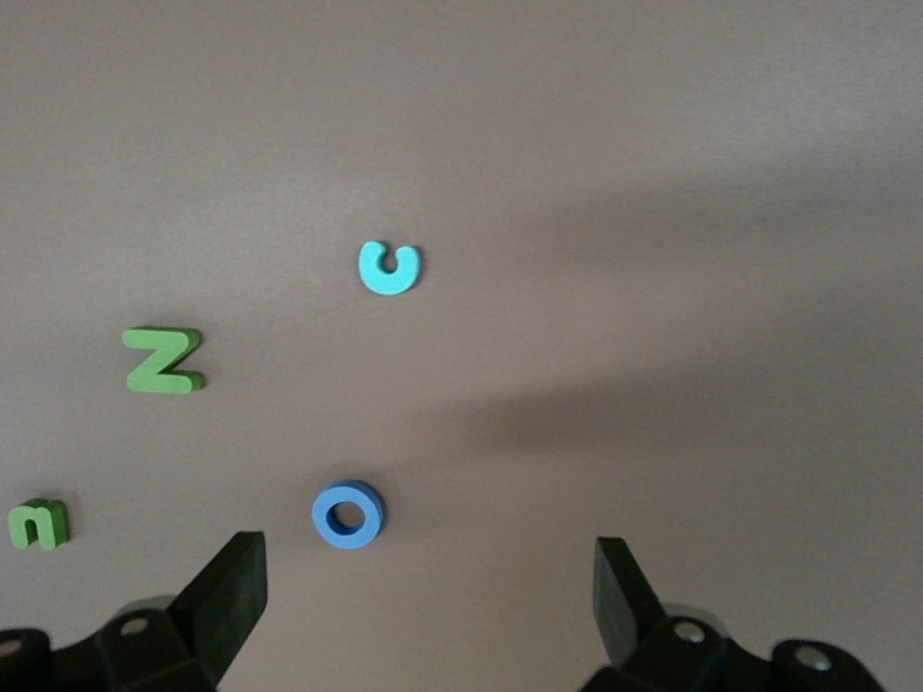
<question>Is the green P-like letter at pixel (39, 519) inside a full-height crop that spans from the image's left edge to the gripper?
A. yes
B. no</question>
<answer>A. yes</answer>
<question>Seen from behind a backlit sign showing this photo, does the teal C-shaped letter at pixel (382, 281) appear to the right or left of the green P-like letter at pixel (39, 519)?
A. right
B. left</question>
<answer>B. left</answer>
